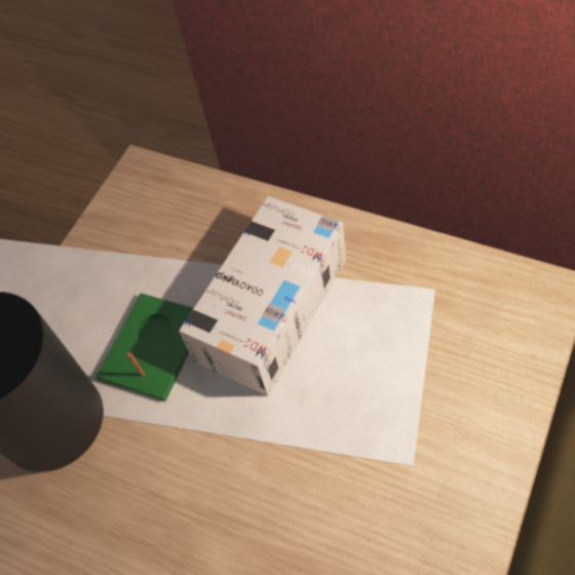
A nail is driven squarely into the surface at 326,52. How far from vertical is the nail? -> 90°.
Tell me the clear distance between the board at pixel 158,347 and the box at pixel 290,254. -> 1.2 centimeters.
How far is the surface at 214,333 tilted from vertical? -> 90°.
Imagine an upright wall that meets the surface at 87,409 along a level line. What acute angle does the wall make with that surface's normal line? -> 89°.
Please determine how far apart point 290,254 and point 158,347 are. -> 21.0 centimeters.
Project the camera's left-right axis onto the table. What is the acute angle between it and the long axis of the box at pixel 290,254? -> 62°.
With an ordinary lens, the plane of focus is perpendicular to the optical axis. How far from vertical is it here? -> 58°.
